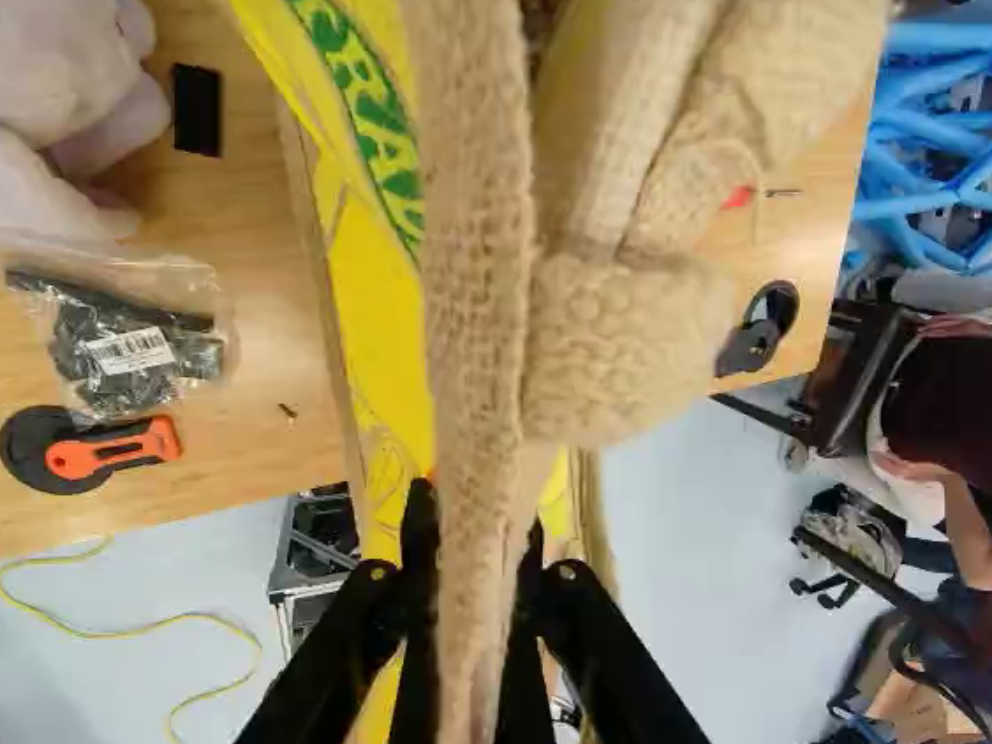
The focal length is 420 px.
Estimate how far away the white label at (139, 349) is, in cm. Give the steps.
Physical size ≈ 5.6 cm
Edge pixels: (95, 359), (167, 344)
Apparent size = √((167 − 95)² + (359 − 344)²) = 74 px
Depth = focal length × physical size / apparent size = 420 × 5.6 / 74 = 31.8 cm
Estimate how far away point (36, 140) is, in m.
0.21
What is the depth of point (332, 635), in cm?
10.7
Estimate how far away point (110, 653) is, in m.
1.23
